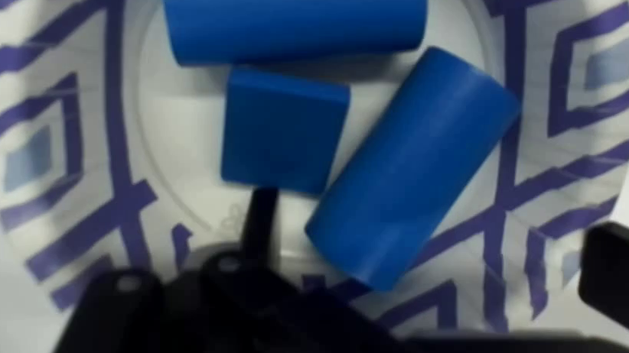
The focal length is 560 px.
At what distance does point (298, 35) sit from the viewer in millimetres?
137

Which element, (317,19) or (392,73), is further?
(392,73)

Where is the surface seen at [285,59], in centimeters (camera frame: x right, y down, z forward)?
(-0.7, -3.1, 14.4)

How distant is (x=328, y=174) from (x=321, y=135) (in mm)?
15

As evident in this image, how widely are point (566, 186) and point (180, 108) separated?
111 millimetres

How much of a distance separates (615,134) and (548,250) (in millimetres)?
35

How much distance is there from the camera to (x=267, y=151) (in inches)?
6.14

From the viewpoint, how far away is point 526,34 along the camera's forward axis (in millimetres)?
149

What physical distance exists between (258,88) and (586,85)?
0.084 meters

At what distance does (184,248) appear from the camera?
166 mm

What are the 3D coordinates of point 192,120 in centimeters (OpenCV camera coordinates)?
(-3.6, -1.7, 16.8)

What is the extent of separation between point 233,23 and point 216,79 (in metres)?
0.034

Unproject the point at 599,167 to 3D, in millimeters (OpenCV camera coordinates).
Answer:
(73, -2, 143)

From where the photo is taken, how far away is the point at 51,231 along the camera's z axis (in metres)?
0.136

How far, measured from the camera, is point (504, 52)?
15.6 cm

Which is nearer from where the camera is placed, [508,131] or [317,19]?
[317,19]

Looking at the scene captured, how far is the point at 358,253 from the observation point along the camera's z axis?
0.497 feet

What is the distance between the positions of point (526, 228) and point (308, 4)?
8.5 cm

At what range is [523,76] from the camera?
0.504 ft

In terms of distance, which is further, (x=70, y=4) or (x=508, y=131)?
(x=508, y=131)

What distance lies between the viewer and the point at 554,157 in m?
0.152
